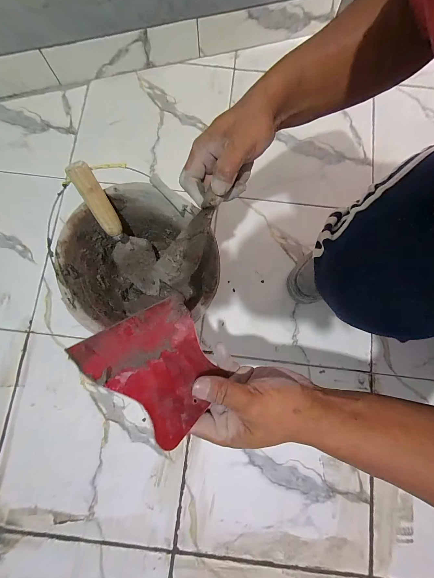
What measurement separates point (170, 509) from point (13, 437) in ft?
1.224

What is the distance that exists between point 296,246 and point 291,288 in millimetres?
119

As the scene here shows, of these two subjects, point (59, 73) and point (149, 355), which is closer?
point (149, 355)

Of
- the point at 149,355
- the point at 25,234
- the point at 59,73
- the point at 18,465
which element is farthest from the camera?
the point at 59,73

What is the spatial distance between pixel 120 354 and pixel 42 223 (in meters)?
0.596

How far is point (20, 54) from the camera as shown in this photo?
66.3 centimetres

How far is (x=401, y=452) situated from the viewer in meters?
0.206

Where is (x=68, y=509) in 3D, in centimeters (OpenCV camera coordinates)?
(-31.0, 46.2, 52.4)

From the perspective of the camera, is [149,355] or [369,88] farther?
[369,88]

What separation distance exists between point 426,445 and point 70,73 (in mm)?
1076

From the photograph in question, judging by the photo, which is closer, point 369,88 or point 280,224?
point 369,88

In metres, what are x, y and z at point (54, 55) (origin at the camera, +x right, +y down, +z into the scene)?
(-0.426, -0.614, 0.681)

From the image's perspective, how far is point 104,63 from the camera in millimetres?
719

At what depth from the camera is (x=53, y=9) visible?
59.7 centimetres

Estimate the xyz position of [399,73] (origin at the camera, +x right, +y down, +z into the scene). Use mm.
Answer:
(214, -252, 298)

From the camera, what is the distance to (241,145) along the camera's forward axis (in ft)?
0.848

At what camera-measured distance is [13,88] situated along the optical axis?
722 millimetres

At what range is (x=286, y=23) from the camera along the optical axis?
707 mm

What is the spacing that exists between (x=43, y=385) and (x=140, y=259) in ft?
1.198

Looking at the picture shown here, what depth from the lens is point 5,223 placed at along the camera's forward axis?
0.655 meters

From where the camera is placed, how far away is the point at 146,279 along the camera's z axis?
1.898 ft

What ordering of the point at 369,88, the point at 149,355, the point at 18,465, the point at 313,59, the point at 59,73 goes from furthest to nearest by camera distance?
the point at 59,73, the point at 18,465, the point at 369,88, the point at 313,59, the point at 149,355

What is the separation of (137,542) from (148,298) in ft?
1.663
